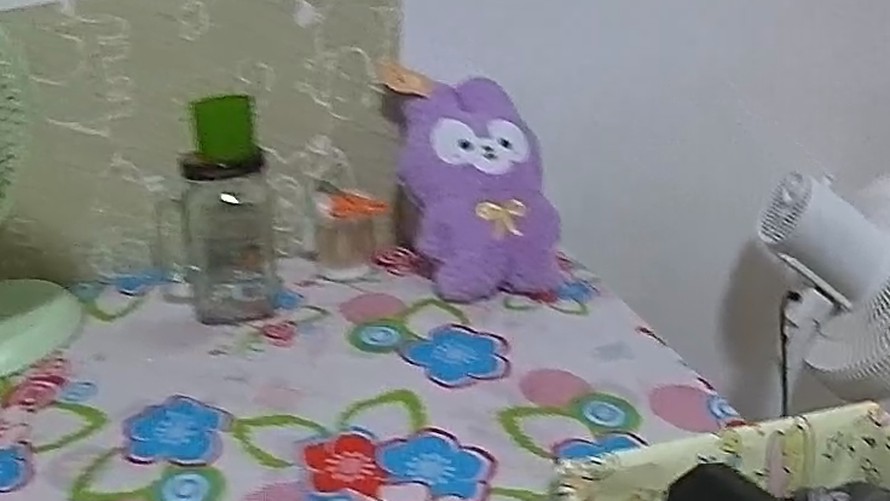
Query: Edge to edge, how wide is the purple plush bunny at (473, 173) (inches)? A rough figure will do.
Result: 5 inches
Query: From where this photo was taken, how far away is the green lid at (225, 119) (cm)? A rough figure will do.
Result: 57 centimeters
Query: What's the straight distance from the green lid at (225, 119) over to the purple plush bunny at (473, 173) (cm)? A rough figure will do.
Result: 22 centimeters
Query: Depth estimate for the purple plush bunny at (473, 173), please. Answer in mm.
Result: 643 millimeters
